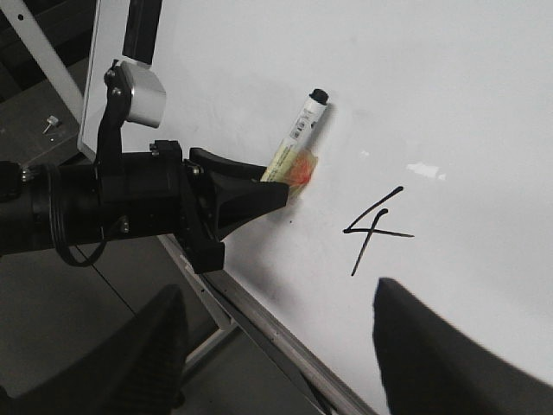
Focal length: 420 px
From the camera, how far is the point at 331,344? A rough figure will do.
approx. 0.34 metres
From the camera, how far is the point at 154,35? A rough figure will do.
approx. 0.60 metres
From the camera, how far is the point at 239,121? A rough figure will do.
approx. 0.44 metres
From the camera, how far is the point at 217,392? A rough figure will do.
approx. 1.37 metres
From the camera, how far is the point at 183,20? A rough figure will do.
approx. 0.54 metres
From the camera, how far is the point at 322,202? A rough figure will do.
approx. 0.35 metres
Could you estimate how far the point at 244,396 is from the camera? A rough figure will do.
approx. 1.34 metres
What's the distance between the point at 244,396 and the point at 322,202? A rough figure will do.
approx. 1.18 metres
